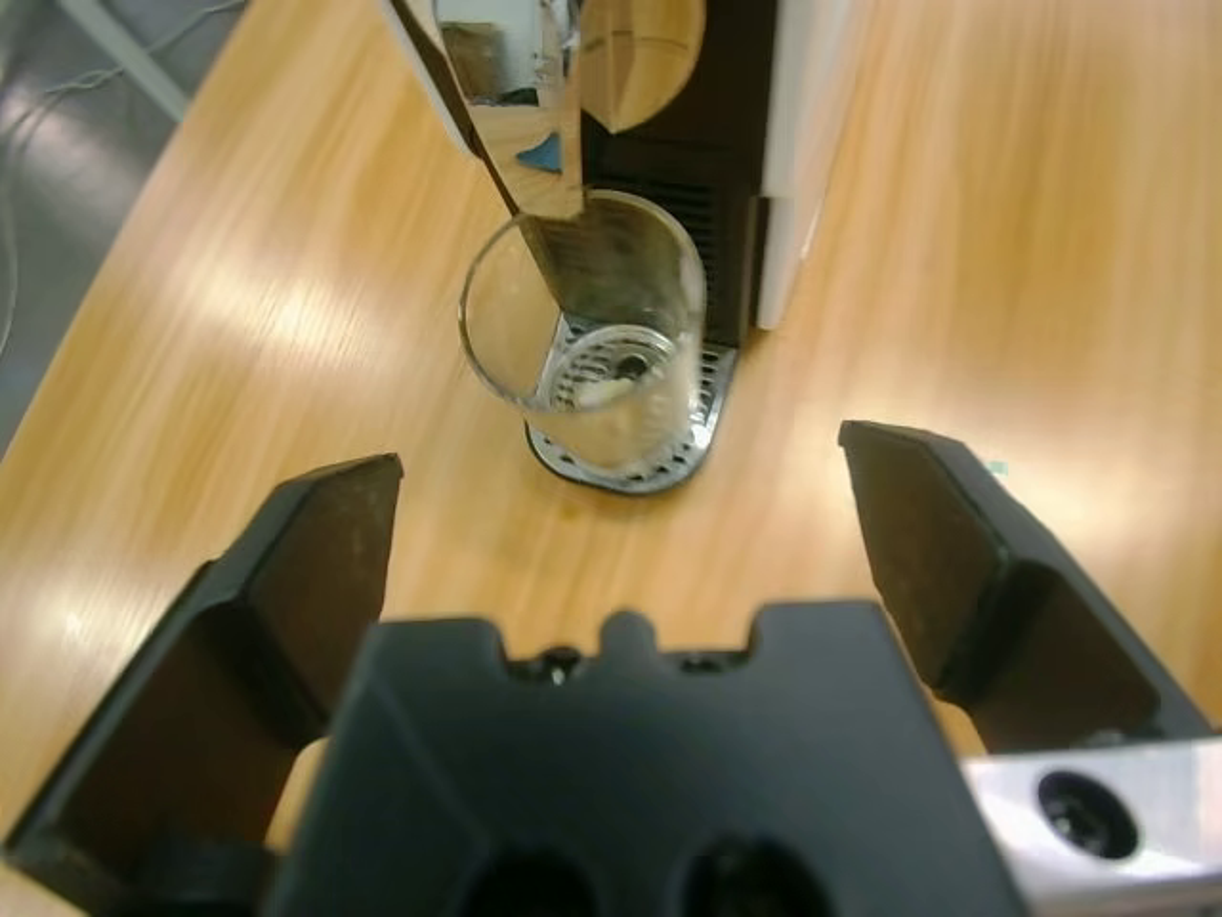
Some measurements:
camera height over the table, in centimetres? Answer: The camera is at 25.1 centimeters.
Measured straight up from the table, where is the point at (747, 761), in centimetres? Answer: It's 20.1 centimeters up.
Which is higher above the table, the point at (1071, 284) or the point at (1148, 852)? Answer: It's the point at (1148, 852).
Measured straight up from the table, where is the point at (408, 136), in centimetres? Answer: Its height is 0.0 centimeters.
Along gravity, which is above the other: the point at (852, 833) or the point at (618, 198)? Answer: It's the point at (852, 833).
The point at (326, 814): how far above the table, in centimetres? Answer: Its height is 20.7 centimeters.
